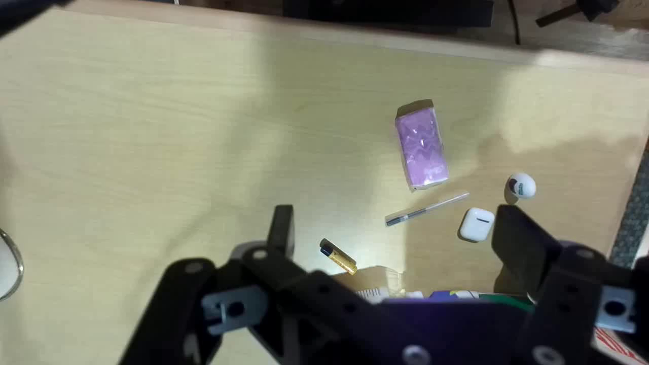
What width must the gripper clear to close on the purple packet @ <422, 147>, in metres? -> About 0.059 metres
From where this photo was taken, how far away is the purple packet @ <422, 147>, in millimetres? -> About 548 millimetres
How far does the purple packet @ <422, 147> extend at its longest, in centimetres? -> About 11.4 centimetres
